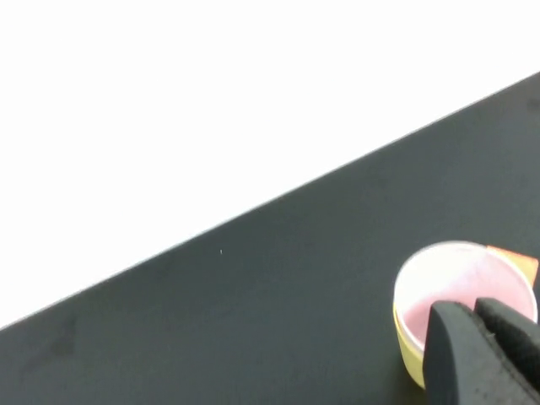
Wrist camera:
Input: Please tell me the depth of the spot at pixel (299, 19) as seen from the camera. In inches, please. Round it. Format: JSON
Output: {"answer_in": 15}
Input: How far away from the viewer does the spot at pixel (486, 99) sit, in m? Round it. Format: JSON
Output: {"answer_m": 0.56}
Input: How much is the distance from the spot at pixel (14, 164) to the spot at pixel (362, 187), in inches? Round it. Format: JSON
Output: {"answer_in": 12}
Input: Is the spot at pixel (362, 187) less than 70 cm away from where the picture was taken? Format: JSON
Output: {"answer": true}
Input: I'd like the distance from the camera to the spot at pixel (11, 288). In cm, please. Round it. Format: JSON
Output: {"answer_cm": 45}
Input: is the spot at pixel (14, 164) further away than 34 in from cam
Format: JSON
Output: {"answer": false}
